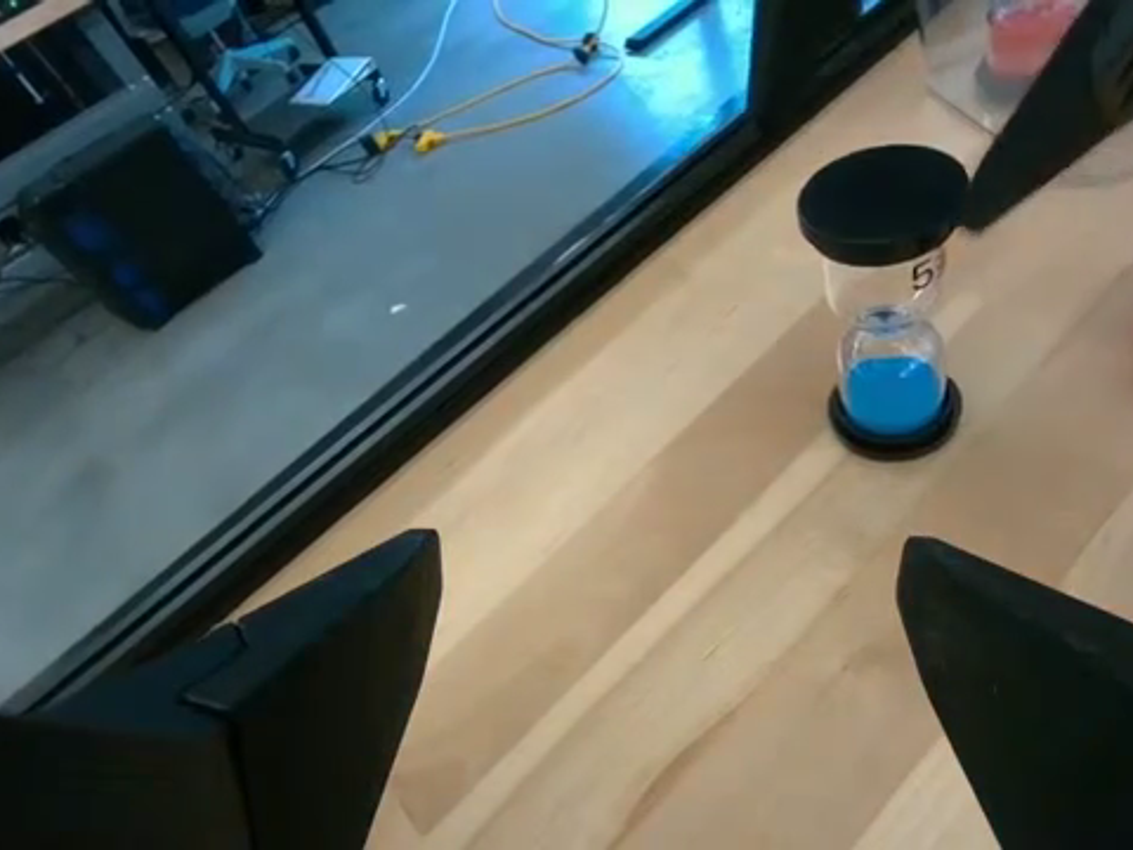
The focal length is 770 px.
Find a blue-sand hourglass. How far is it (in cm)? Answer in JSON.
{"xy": [879, 201], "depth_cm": 21.3}
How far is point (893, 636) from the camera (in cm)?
23.2
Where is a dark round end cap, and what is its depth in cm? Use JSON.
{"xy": [905, 447], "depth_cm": 26.9}
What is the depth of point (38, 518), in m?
1.972
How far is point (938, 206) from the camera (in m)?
0.205
